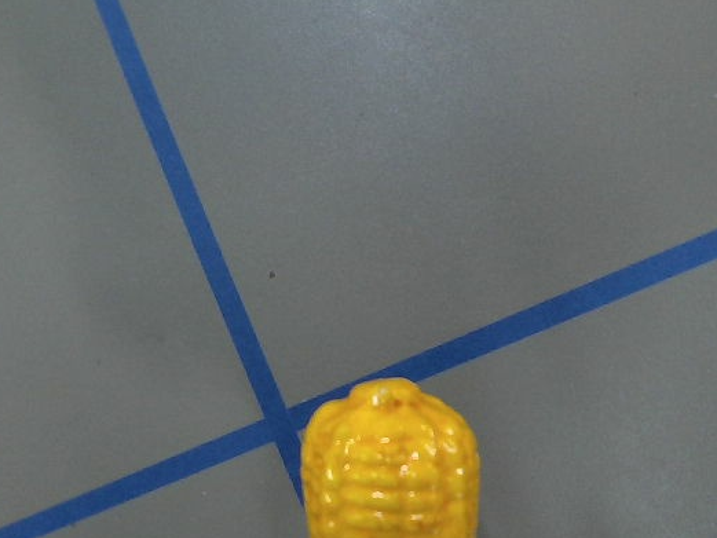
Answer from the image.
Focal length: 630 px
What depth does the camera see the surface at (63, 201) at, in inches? 10.5 in
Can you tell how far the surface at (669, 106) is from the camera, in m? 0.243 m
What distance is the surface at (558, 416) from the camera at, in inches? 9.7 in
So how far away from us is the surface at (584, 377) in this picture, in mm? 245 mm
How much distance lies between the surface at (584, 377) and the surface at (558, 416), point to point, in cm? 1.8 cm
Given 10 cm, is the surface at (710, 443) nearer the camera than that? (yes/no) No
